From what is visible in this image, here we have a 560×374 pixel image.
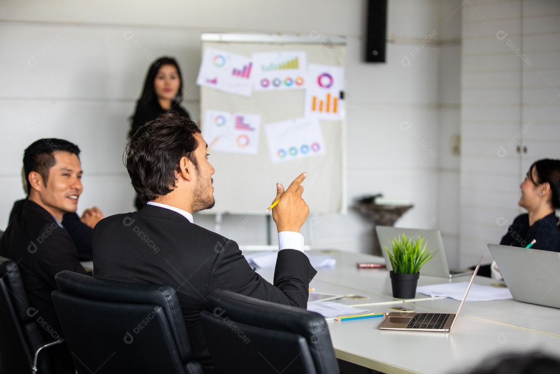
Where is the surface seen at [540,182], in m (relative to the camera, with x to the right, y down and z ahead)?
(1.34, -0.02, 3.10)

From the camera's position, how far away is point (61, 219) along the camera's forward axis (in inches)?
116

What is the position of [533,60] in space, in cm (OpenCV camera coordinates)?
(207, -103, 493)

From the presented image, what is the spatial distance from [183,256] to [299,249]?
416mm

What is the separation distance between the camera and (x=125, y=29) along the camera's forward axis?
4.93 meters

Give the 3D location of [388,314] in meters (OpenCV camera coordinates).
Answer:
(0.37, 0.44, 2.08)

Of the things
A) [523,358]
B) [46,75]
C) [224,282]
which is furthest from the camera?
[46,75]

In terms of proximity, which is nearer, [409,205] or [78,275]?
[78,275]

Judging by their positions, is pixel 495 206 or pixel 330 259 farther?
pixel 495 206

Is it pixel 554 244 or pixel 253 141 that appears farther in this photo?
pixel 253 141

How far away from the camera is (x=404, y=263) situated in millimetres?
2326

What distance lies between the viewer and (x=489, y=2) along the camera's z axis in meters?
5.27

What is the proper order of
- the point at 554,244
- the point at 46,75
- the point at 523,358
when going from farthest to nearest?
the point at 46,75, the point at 554,244, the point at 523,358

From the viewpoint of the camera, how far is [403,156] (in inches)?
234

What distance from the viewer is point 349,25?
221 inches

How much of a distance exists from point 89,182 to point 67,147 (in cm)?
213

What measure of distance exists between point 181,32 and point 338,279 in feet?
10.1

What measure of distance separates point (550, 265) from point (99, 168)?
3.76 metres

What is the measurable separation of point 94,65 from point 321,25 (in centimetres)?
204

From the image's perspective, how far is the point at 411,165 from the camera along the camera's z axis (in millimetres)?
5977

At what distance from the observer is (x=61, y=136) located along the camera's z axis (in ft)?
15.9

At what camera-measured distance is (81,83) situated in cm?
486

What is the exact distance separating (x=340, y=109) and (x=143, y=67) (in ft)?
5.47
